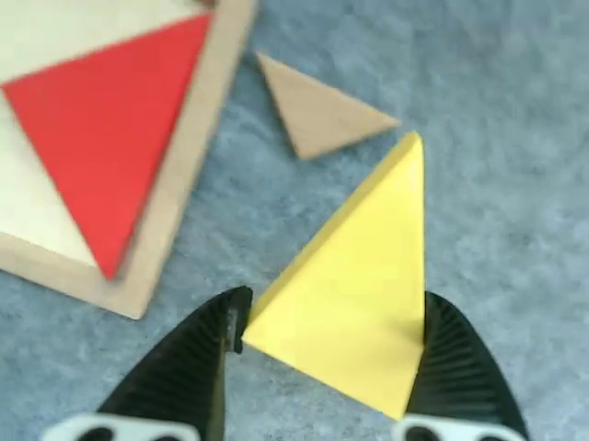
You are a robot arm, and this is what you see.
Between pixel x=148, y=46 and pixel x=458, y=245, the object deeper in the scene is pixel x=458, y=245.
